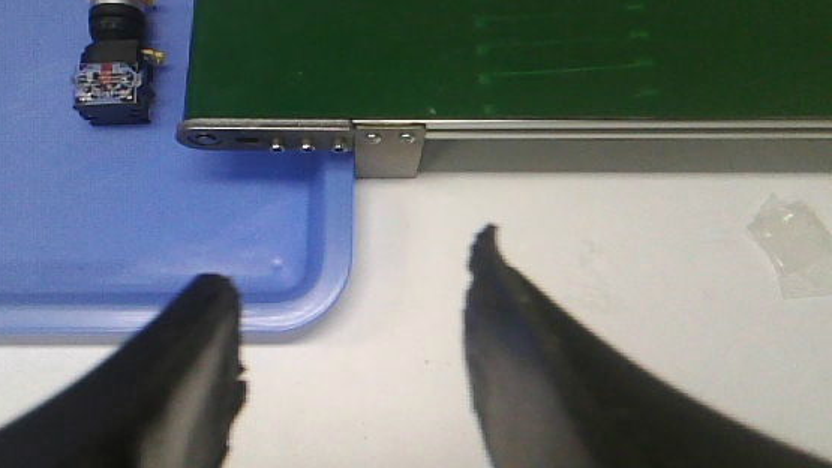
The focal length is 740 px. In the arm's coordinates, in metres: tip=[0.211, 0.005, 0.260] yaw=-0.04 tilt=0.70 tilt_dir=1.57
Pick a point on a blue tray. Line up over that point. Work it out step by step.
Blue tray: at (27, 221)
Going straight down, the gripper lands at: (348, 399)
Offset right in the image ≈ -0.168 m
Offset up in the image ≈ 0.083 m
Image right, in the arm's axes = (cos(yaw), sin(yaw)) = (cos(-0.04), sin(-0.04)) = (0.999, -0.040)
Image up, in the arm's axes = (-sin(yaw), cos(yaw)) = (0.040, 0.999)
Move = offset right * image right + offset up * image up = -0.168 * (0.999, -0.040) + 0.083 * (0.040, 0.999) = (-0.165, 0.090) m
Goal = tip + move = (0.211, 0.005) + (-0.165, 0.090) = (0.046, 0.095) m
Length of the move = sqrt((-0.165)^2 + 0.090^2) = 0.188 m
Already lined up (within 0.02 m)? 0.188 >= 0.02, so no
